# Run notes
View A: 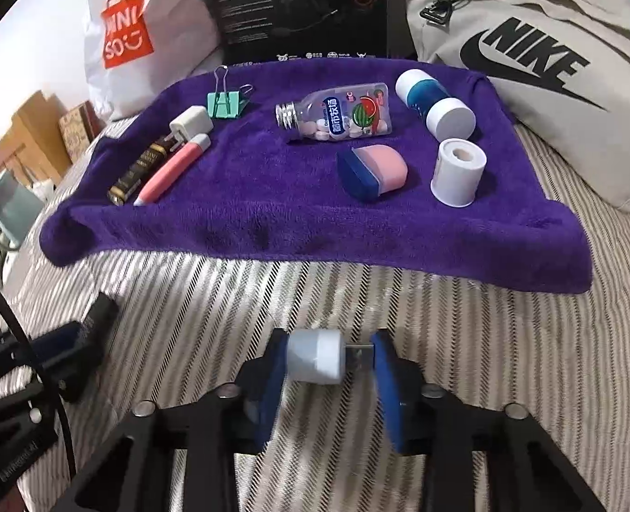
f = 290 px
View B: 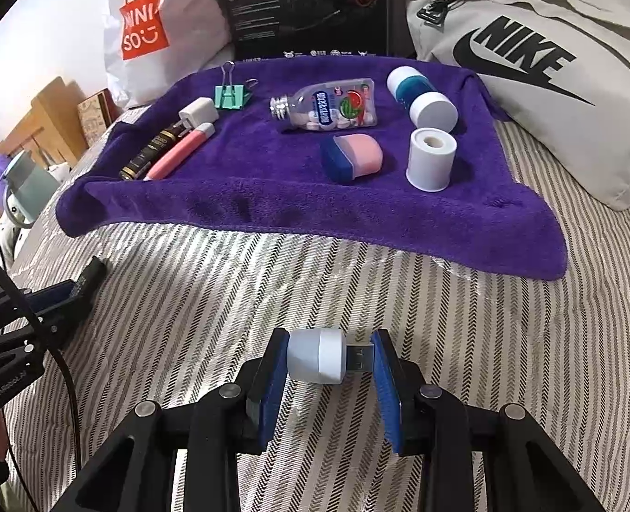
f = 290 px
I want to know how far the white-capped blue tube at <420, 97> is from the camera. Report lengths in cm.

17.7

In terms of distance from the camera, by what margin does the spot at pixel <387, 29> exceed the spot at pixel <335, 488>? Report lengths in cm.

15.8

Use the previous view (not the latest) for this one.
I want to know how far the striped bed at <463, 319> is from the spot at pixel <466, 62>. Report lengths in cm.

23.9

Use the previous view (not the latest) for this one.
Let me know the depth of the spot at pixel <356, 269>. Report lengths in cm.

14.5

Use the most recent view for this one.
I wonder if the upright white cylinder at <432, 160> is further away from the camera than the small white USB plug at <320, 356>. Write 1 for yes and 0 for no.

1

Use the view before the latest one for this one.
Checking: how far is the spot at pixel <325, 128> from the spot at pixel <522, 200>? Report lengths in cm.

13.5

